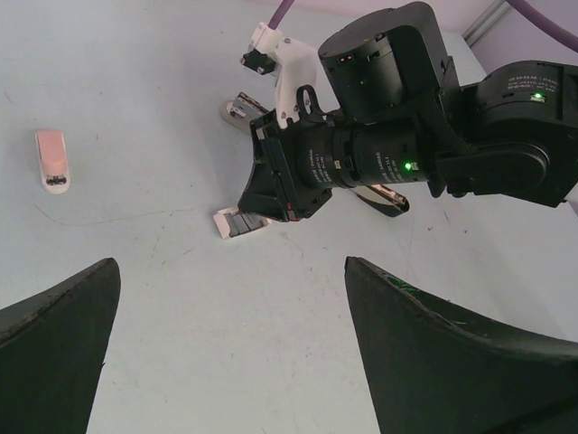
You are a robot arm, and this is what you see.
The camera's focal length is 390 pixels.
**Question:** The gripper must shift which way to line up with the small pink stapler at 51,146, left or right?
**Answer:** Left.

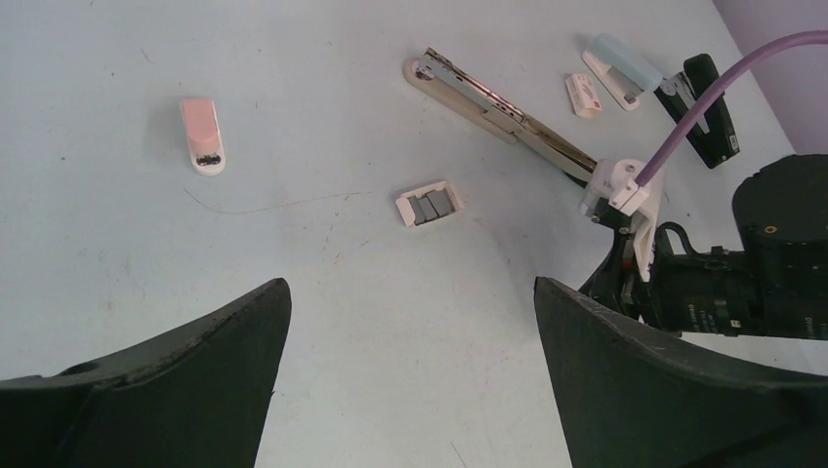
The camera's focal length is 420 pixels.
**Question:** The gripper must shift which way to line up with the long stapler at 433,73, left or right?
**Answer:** Right.

